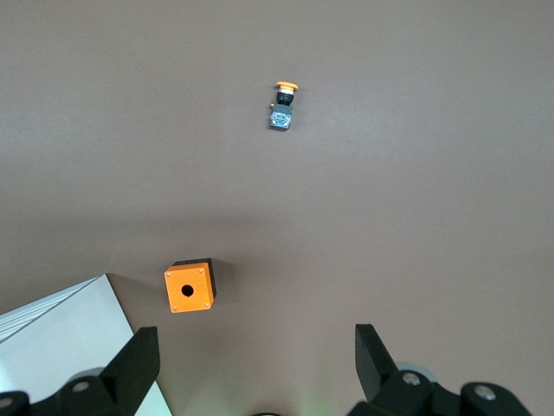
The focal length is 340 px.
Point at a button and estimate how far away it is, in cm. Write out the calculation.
Position in the image: (282, 107)
Endpoints: (277, 128), (287, 82)
Size in pixels = √((287 - 277)² + (128 - 82)²) = 47 px
Physical size ≈ 7.9 cm
Distance from the camera = focal length · physical size / size in pixels = 340 · 7.9 / 47 = 57.1 cm
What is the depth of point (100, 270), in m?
0.649
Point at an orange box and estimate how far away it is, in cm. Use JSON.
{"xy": [190, 284], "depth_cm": 58.6}
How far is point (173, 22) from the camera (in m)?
0.583
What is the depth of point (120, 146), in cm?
61.5
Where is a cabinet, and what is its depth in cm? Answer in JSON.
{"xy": [53, 339], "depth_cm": 46.2}
